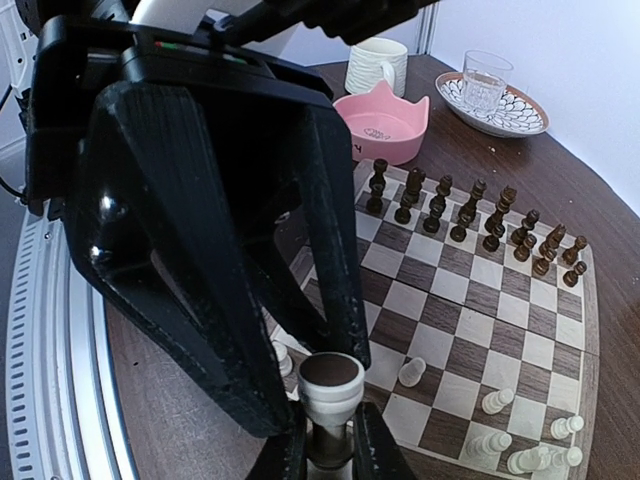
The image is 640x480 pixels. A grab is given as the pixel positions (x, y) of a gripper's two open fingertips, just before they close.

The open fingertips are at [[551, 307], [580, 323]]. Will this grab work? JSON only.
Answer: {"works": false, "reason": "misses"}

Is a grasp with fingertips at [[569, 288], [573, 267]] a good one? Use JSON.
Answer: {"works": true}

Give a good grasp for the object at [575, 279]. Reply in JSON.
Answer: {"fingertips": [[558, 269], [584, 285]]}

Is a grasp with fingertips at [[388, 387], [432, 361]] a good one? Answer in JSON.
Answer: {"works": true}

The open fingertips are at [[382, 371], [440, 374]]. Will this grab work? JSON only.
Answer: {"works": true}

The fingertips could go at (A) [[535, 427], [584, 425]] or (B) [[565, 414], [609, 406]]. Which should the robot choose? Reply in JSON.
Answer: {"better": "A", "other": "finger_hits_object"}

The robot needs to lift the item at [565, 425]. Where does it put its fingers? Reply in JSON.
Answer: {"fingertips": [[535, 420], [585, 435]]}

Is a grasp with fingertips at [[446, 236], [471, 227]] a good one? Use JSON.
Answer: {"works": true}

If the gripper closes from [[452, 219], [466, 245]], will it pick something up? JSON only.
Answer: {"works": true}

